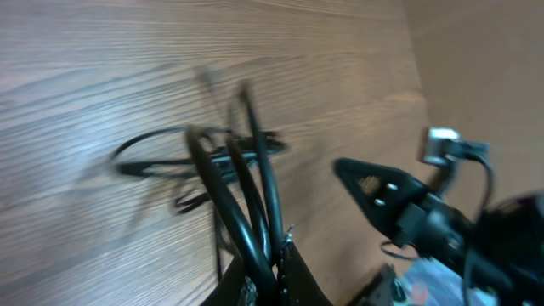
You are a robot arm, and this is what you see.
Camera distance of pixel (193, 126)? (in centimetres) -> 37.7 cm
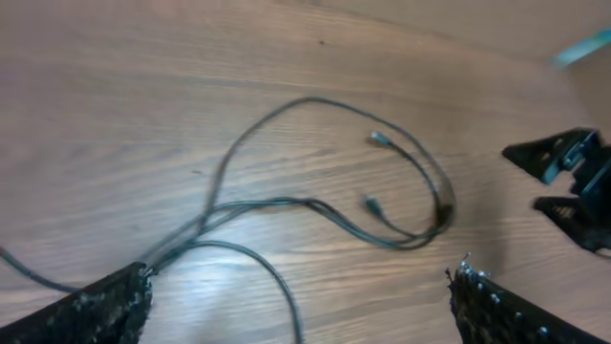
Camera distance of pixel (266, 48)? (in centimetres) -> 42.5 cm
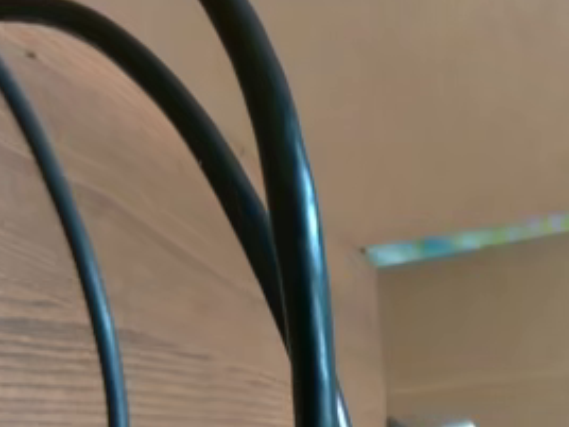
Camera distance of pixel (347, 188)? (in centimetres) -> 91.9 cm
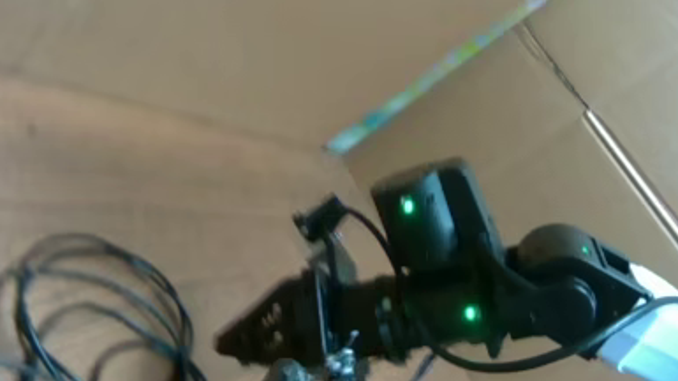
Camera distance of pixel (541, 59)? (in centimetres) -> 106.5 cm
